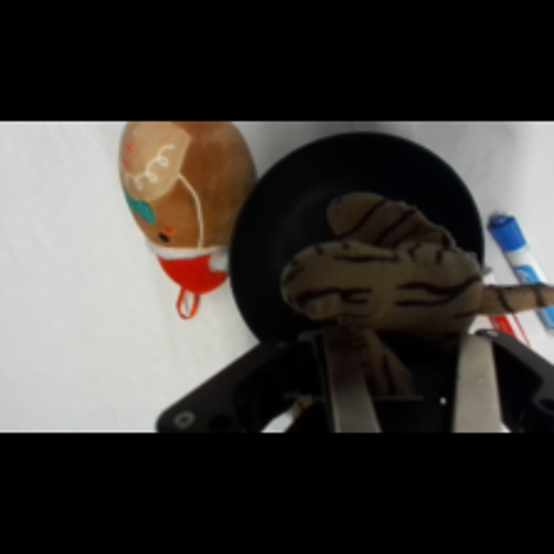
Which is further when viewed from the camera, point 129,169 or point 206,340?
point 206,340

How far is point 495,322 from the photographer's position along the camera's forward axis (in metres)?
0.265

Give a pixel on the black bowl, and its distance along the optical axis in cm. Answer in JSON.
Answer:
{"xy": [265, 223], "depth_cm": 24.0}

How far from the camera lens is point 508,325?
0.261 metres

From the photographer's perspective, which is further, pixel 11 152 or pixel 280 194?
pixel 11 152

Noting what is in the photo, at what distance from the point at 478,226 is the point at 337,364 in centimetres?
16.7

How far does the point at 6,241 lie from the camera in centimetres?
28.5

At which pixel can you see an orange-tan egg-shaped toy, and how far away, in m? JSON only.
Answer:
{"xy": [186, 186], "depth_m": 0.193}

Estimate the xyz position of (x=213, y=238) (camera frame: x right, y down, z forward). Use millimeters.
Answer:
(-46, -30, 216)

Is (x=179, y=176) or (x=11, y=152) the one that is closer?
(x=179, y=176)

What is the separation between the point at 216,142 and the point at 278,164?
0.137 ft

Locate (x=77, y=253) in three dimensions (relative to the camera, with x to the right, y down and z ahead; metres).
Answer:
(-0.190, -0.026, 0.284)

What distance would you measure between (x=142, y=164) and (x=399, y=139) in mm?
162

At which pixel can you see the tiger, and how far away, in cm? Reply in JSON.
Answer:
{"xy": [384, 265], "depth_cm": 11.3}

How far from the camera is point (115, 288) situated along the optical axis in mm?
290

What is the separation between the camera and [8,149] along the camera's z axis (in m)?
0.264

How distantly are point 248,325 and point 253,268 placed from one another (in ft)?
0.152

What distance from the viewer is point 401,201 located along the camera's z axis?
0.778ft

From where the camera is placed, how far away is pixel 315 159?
0.213 metres

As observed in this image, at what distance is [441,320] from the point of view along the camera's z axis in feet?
0.367
